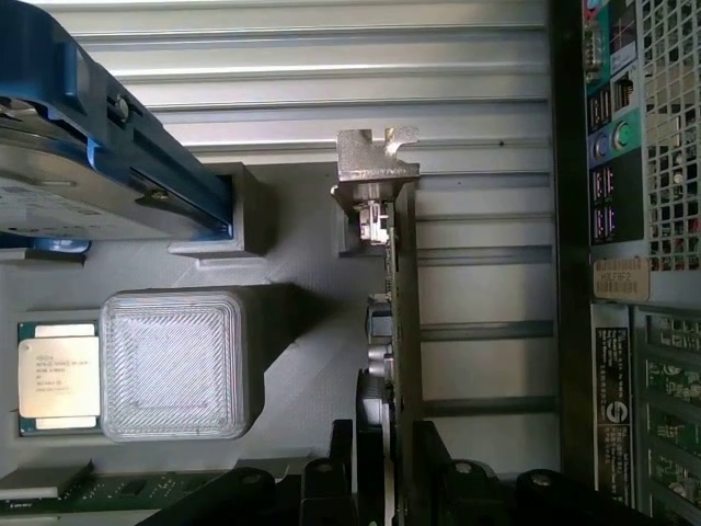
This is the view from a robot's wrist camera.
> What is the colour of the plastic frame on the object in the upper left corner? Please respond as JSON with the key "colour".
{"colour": "blue"}
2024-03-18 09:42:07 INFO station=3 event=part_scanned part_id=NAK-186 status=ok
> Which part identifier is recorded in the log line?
The recorded part identifier is NAK-186.
> Ranking the spot at pixel (439, 288) and the spot at pixel (156, 363) by distance from the camera, which comes out farther? Use a full sentence.
Of the pair the spot at pixel (439, 288) and the spot at pixel (156, 363), the one farther out is the spot at pixel (439, 288).
> At what distance from the camera does the spot at pixel (165, 199) appear? Use a full sentence.
Looking through the camera, the spot at pixel (165, 199) is about 131 millimeters away.
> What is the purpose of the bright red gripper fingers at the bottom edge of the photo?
The gripper fingers at the bottom edge are black rather than red, and they appear to be holding an upright card.
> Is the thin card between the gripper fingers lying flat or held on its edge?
The card is held on its edge.
> Depth order question: does the square silver processor chip at pixel (57, 374) come after the spot at pixel (181, 363) going away from the camera? (yes/no)
yes
> How much distance separates the camera from the spot at pixel (147, 262)? Use a full sentence.
In this image, the depth of the spot at pixel (147, 262) is roughly 217 millimeters.
